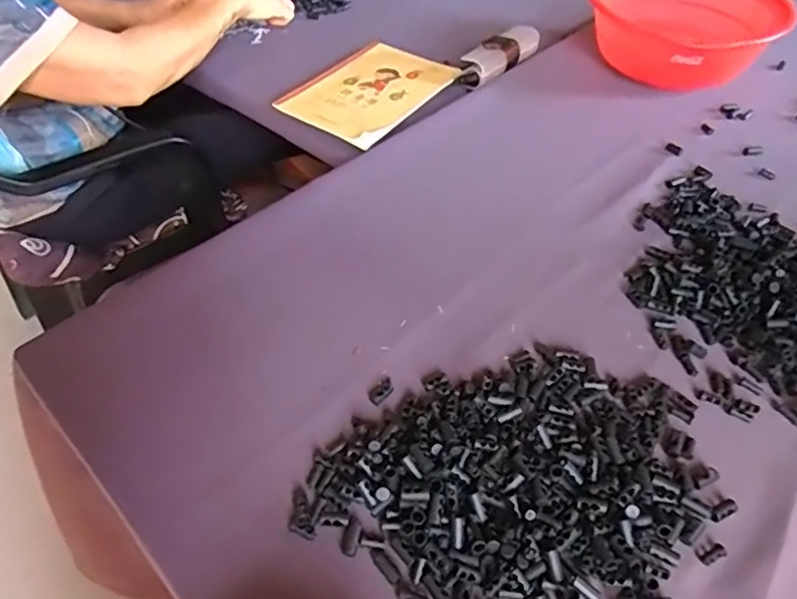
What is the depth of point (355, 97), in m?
0.72
